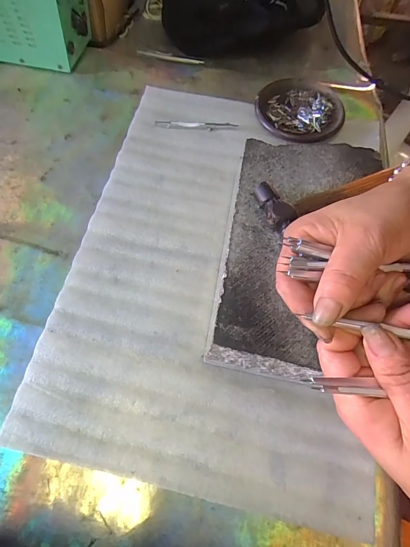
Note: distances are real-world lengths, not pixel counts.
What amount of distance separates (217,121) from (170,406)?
14.12 inches

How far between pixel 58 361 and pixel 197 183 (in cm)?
25.4

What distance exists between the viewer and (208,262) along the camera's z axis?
0.343 m

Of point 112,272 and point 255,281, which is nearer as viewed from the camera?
point 255,281

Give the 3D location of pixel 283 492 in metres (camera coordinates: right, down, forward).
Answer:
(0.065, 0.185, 0.267)

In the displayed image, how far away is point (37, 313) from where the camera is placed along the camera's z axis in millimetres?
308

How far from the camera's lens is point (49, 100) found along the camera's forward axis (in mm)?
434

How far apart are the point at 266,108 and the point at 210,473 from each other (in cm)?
43.3

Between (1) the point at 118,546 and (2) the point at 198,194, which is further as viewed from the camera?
(2) the point at 198,194

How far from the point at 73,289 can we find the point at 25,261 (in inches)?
2.70

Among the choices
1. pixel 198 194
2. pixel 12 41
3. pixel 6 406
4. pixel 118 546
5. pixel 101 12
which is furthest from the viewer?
pixel 101 12

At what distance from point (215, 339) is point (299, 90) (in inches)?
15.02

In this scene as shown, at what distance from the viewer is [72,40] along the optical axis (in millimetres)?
440

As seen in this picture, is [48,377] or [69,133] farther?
[69,133]

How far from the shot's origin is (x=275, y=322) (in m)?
0.265

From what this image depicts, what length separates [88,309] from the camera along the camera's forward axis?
1.020 feet

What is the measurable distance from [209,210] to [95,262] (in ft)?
0.473

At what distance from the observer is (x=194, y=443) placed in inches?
10.77

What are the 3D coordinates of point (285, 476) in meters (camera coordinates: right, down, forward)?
(0.068, 0.174, 0.273)

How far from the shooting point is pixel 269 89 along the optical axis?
44.3cm

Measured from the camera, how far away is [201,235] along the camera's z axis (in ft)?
1.171

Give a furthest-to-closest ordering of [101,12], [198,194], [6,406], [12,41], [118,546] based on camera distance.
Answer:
[101,12] → [12,41] → [198,194] → [6,406] → [118,546]

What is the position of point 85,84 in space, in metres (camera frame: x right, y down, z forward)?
(-0.177, -0.278, 0.450)
